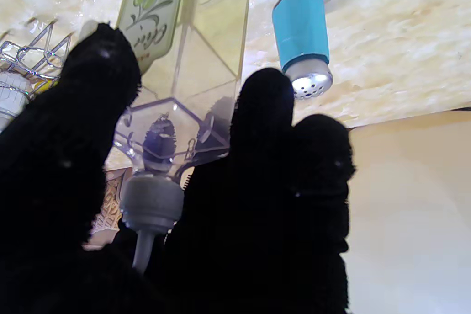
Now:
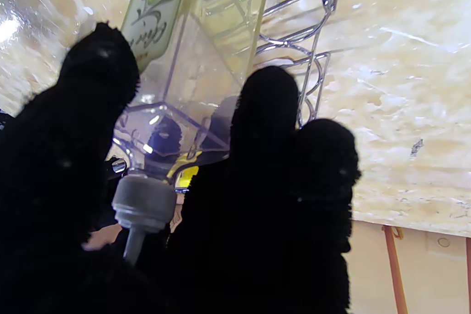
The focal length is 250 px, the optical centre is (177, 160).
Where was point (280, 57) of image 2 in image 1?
hidden
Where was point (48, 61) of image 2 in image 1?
out of view
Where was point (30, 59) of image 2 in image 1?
out of view
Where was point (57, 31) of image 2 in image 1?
out of view
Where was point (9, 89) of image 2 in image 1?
out of view
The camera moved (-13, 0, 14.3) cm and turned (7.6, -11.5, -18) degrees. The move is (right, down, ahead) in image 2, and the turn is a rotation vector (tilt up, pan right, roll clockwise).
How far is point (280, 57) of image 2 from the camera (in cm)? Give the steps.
Same point in image 1: hidden, so can't triangulate
Estimated depth ≈ 22.8 cm
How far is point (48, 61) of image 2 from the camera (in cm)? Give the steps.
Same point in image 1: out of view, so can't triangulate
Estimated depth ≈ 39.4 cm
